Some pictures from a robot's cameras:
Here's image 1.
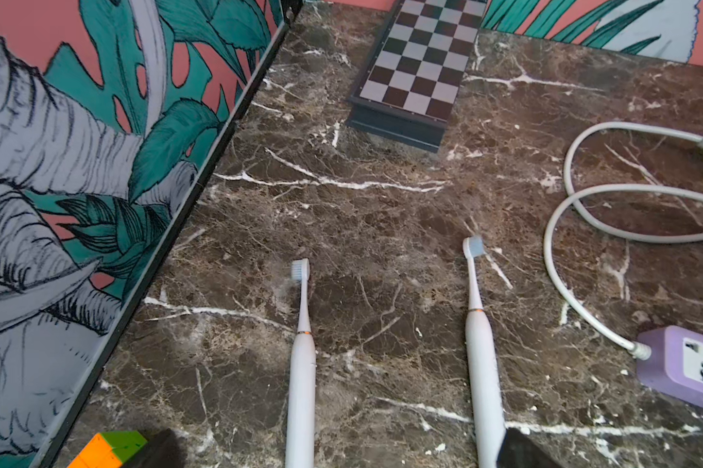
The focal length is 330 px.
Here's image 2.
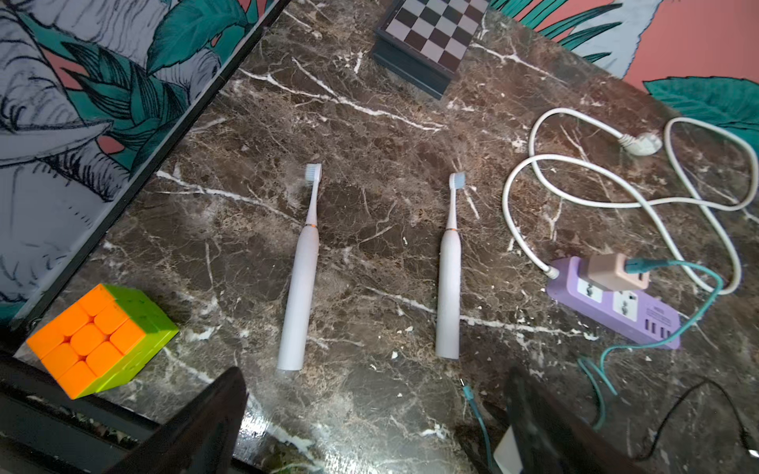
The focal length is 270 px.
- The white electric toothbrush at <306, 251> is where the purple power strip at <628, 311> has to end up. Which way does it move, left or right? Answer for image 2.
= left
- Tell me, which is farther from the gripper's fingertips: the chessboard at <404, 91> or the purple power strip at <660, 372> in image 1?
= chessboard
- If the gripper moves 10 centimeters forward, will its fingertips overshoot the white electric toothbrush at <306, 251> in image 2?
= nope
